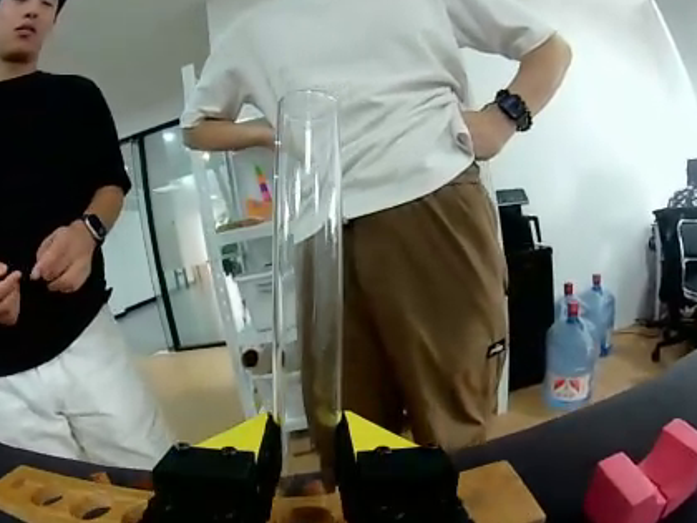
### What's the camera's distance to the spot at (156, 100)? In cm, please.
261.5

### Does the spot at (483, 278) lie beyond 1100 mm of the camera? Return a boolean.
False

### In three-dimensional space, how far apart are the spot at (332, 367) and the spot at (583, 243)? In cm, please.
214.2

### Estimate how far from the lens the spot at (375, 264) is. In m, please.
0.489

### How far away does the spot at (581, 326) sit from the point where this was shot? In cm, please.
124.1

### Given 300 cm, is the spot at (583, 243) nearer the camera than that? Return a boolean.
True

